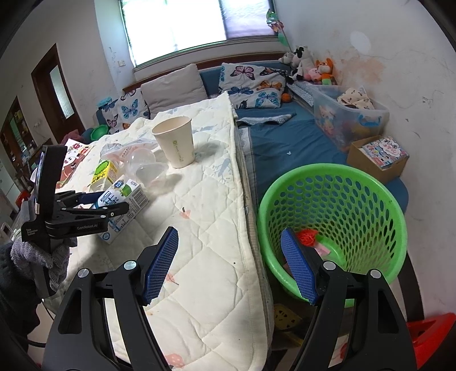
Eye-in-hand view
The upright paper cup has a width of 6.3 cm.
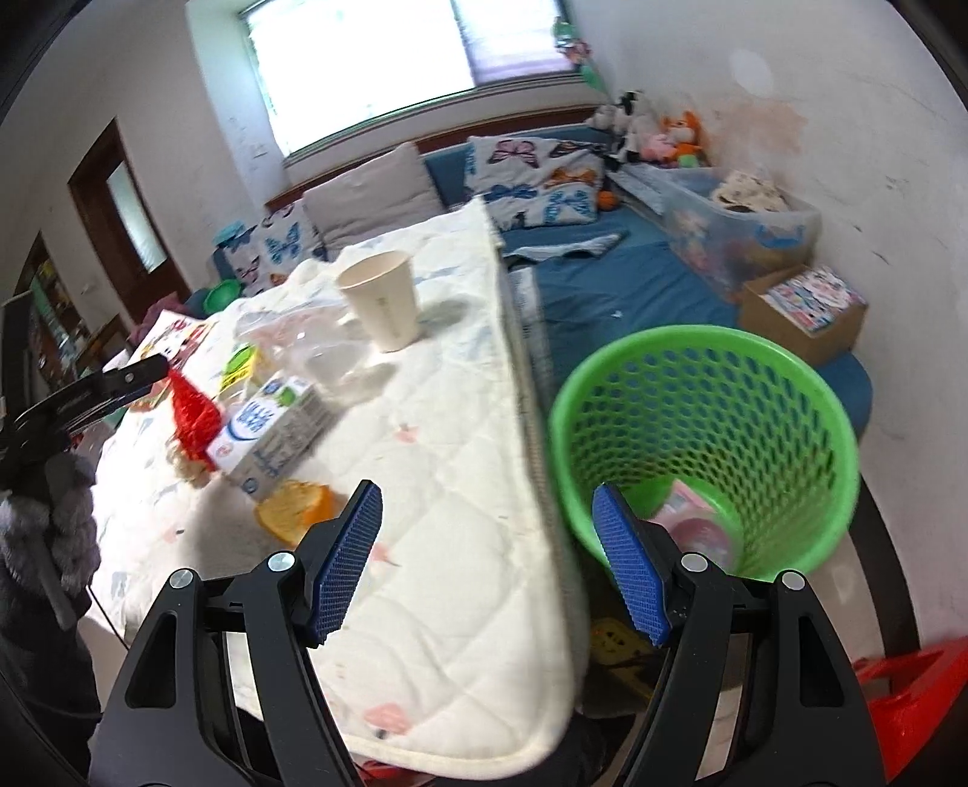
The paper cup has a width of 6.2 cm.
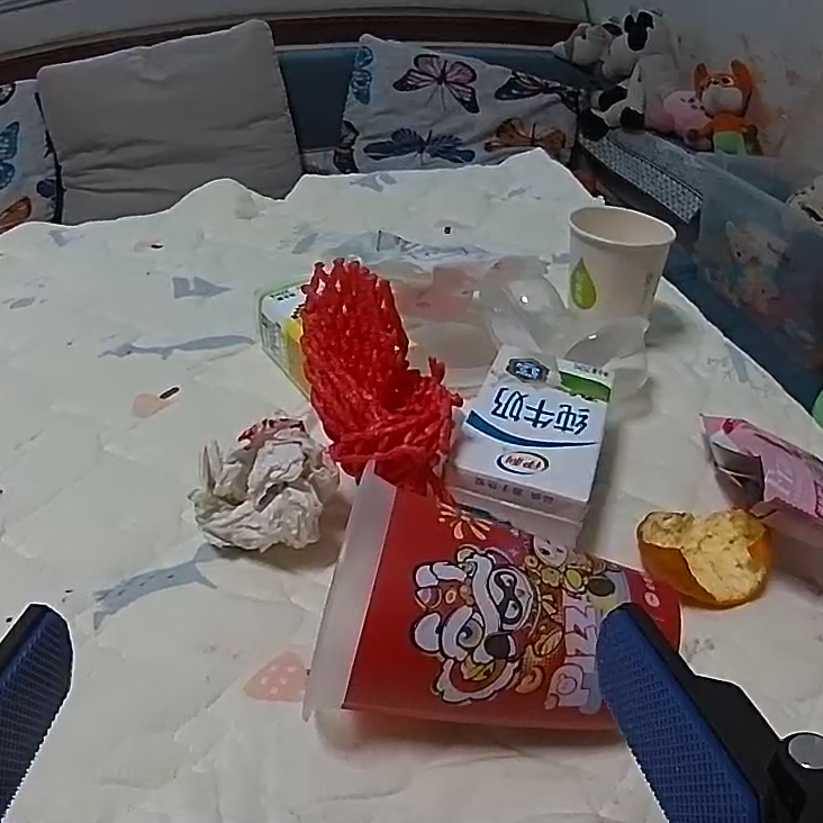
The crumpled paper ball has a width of 6.1 cm.
